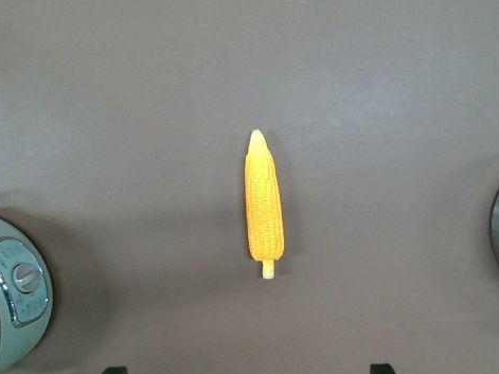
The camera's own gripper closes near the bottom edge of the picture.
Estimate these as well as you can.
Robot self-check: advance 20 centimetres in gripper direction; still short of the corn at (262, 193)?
yep
